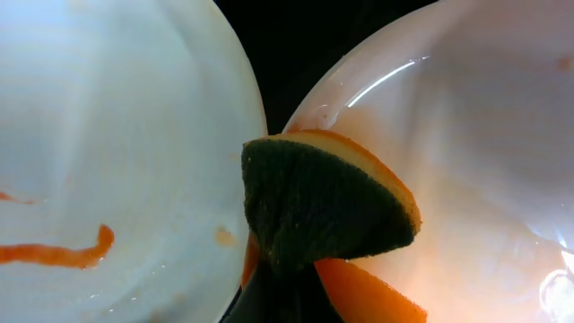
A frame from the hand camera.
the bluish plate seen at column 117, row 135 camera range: 12 centimetres.
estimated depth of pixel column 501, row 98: 11 centimetres.
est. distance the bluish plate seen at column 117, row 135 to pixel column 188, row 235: 5 centimetres.
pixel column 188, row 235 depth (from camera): 12 centimetres.
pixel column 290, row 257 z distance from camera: 8 centimetres.
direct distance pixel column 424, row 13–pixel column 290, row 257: 10 centimetres.
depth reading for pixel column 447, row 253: 12 centimetres.
